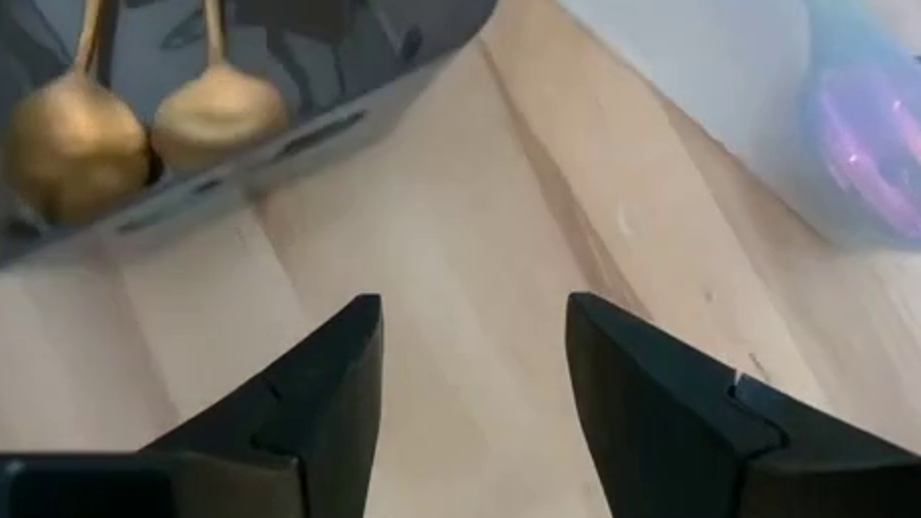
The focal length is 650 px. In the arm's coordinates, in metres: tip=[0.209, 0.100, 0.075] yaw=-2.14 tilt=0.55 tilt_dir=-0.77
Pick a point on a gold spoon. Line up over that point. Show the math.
Gold spoon: pixel (223, 109)
Going straight down, the gripper lands at: (421, 320)
Gap right in the picture ≈ -0.057 m
Gap up in the picture ≈ 0.056 m
Picture right, in the arm's axes = (cos(yaw), sin(yaw)) = (cos(-2.14), sin(-2.14)) = (-0.539, -0.842)
Picture up, in the arm's axes = (-sin(yaw), cos(yaw)) = (0.842, -0.539)
Move = gap right × picture right + gap up × picture up = -0.057 × (-0.539, -0.842) + 0.056 × (0.842, -0.539) = (0.078, 0.018) m
Goal = tip + move = (0.209, 0.100) + (0.078, 0.018) = (0.287, 0.118) m
Length of the move = √(0.078² + 0.018²) = 0.080 m
Lined up before the move (within 0.02 m)? 0.080 ≥ 0.02, so no
